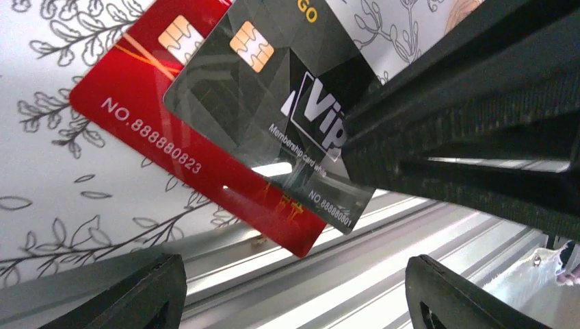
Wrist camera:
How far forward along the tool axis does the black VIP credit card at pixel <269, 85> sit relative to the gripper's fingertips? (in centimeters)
1.4 cm.
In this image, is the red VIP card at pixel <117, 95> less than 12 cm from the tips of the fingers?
Yes.
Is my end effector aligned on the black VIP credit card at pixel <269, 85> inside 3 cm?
No.
